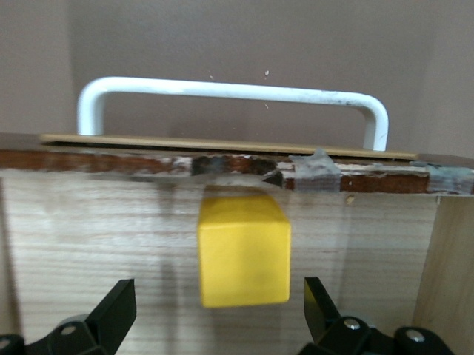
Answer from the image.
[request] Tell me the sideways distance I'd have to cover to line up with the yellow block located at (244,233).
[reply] 14 mm right
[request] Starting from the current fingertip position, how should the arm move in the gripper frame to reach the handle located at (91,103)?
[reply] 64 mm left; 100 mm up; 8 mm back
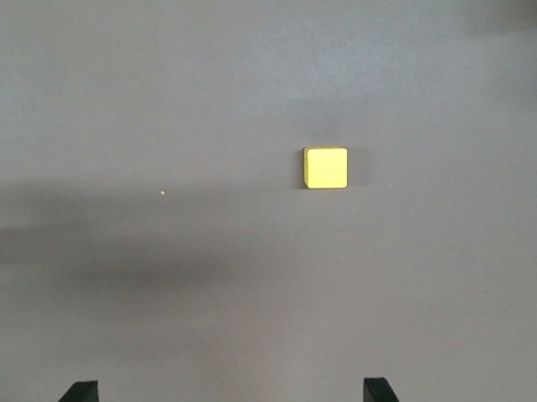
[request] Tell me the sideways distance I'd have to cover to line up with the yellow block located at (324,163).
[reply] 93 mm right
